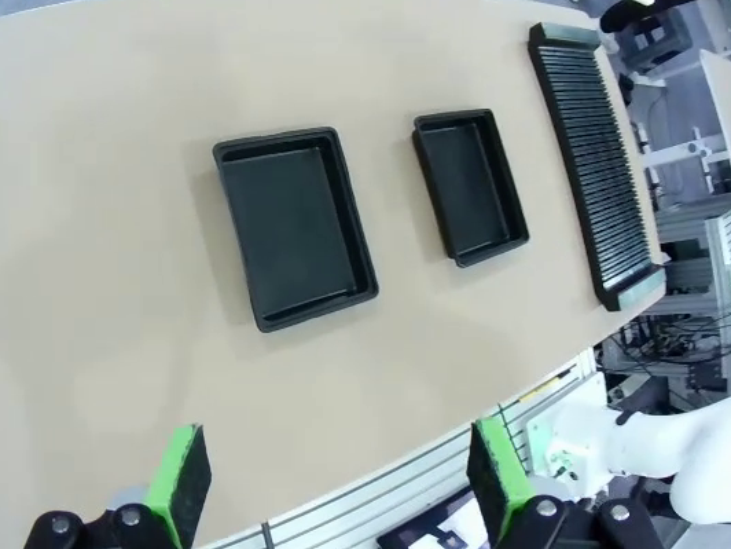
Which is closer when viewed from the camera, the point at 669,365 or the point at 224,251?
the point at 224,251

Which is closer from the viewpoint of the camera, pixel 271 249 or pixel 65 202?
pixel 65 202

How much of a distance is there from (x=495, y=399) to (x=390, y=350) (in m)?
0.183

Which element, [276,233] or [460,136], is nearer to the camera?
[276,233]

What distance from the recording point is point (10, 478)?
0.357 metres

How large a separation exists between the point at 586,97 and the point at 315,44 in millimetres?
493

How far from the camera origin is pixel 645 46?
102.85 inches

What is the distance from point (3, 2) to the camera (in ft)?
3.372

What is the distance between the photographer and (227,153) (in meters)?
0.464

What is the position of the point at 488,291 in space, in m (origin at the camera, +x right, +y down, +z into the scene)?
(0.164, 0.022, 0.646)

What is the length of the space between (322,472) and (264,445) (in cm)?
7.6

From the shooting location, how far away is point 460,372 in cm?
61.6

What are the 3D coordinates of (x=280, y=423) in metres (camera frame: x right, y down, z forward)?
(-0.087, 0.155, 0.497)

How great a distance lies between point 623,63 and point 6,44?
318.9cm

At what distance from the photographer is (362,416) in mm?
544

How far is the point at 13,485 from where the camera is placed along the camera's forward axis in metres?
0.357

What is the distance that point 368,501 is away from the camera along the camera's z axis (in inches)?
27.24
